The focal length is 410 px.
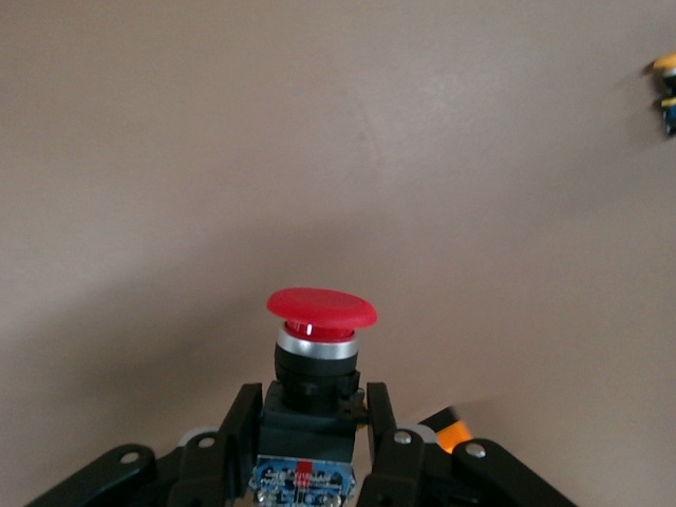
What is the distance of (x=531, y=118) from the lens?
0.41 meters

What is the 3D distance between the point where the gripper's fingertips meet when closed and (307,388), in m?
0.03

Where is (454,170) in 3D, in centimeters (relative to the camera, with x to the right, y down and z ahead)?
(11.8, -8.7, 42.1)

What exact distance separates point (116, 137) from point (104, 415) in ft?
1.01

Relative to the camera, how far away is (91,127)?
0.41 metres

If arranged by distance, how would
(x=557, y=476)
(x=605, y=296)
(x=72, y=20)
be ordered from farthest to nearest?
(x=557, y=476)
(x=605, y=296)
(x=72, y=20)

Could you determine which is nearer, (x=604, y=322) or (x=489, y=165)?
(x=489, y=165)

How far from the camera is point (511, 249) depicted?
0.44 metres

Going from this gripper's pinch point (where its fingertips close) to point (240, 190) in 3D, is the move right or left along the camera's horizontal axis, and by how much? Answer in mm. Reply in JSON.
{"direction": "left", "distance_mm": 92}

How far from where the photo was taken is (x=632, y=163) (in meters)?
0.42

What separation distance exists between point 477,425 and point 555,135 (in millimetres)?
332

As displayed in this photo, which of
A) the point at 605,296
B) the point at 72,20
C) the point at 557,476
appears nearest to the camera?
the point at 72,20

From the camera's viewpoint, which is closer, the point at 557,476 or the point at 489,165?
the point at 489,165

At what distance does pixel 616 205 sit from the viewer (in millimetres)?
431

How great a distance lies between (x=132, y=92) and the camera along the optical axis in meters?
0.40

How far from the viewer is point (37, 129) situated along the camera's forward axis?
0.41m

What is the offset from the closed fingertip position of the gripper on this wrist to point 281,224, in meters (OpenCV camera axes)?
(-0.051, -0.092, 0.264)

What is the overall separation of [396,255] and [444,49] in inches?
8.29

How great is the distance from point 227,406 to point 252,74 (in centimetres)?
35.8

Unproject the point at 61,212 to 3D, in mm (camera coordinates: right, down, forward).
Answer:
(-290, -44, 421)

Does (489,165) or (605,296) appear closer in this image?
(489,165)

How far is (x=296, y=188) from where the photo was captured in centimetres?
42.2

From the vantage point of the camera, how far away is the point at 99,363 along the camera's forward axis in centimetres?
45.1

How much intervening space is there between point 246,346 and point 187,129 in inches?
9.34

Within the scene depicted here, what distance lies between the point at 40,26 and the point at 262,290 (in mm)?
332

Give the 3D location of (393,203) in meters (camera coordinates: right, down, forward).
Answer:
(0.055, -0.054, 0.426)

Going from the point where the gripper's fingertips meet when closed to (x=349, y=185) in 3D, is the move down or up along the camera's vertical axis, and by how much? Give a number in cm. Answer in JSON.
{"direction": "up", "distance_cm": 13.2}
